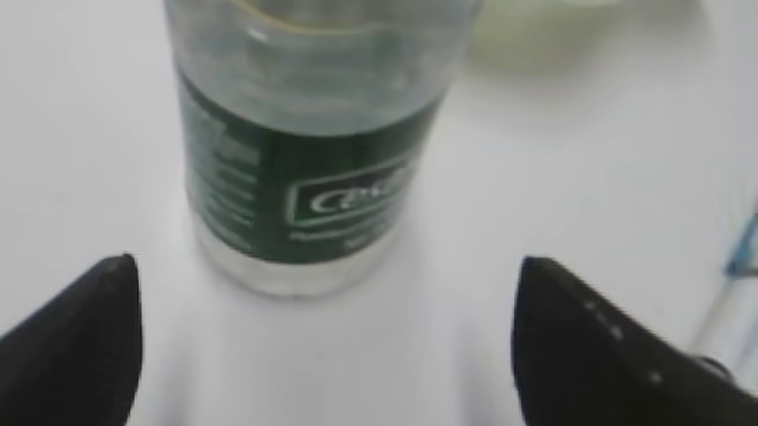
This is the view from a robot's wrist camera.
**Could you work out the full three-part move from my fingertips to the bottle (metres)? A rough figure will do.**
left 0.00 meters, up 0.05 meters and forward 0.01 meters

